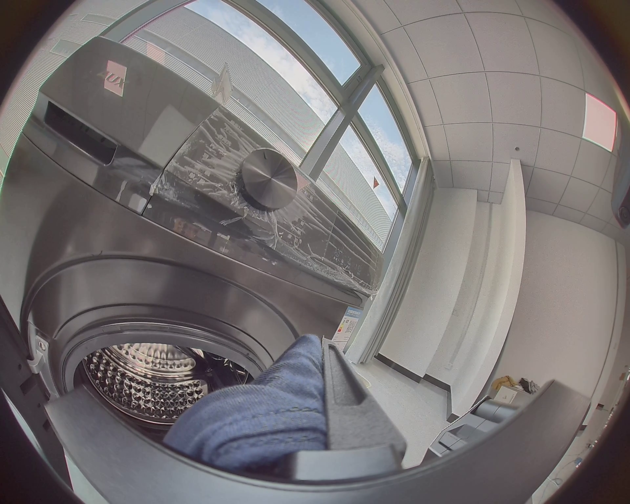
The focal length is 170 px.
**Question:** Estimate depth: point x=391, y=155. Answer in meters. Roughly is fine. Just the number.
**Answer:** 1.67

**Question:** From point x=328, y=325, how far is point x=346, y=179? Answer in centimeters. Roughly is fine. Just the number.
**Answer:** 126

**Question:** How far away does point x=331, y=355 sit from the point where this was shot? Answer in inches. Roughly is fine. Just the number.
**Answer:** 3

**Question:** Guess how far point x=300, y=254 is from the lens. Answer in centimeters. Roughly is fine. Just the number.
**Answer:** 19

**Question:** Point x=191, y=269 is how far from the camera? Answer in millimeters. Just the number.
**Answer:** 132

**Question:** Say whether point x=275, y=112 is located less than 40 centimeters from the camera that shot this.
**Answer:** nope

